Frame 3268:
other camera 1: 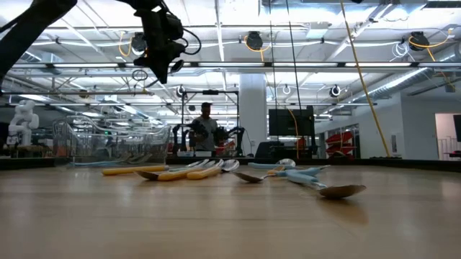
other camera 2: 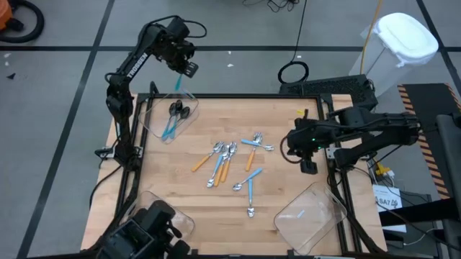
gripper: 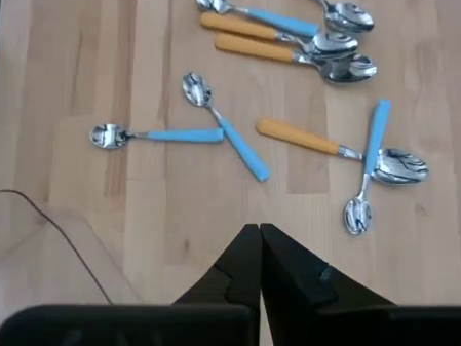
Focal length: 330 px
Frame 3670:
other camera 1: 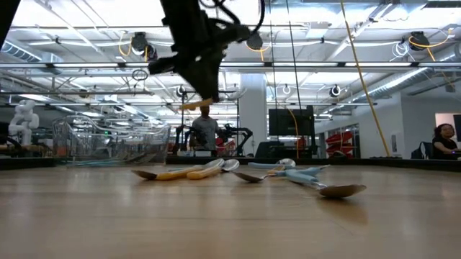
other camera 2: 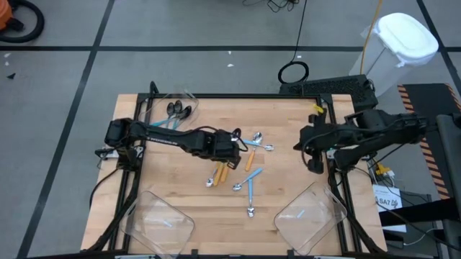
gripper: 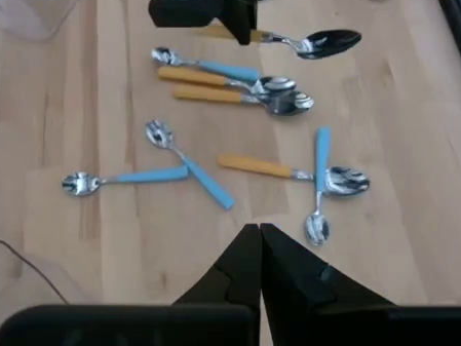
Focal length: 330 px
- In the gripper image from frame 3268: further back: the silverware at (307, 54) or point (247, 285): The silverware at (307, 54).
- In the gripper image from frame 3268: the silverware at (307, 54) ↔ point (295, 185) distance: 16 cm.
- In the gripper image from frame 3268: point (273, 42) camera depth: 41 cm.
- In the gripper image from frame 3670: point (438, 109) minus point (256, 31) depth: 11 cm.
